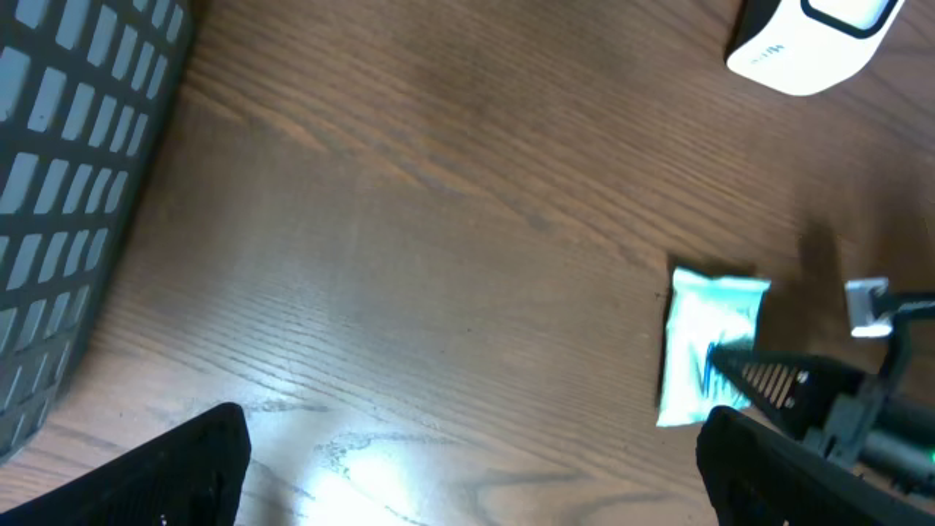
Q: Is the pale green plastic packet positioned less than 30in from the arm's fingertips?
[a] Yes
[b] No
A: a
Q: Gripper needs to go left or right to reach the white barcode scanner?
[a] right
[b] left
A: a
Q: From the wrist camera's point of view, how high or low is the white barcode scanner relative to the gripper's aim?
[a] down 2.6in
[b] up 2.6in
A: b
Q: remaining TCP advance to the white barcode scanner?
[a] 2.6in
[b] 12.5in
[c] 5.7in
A: b
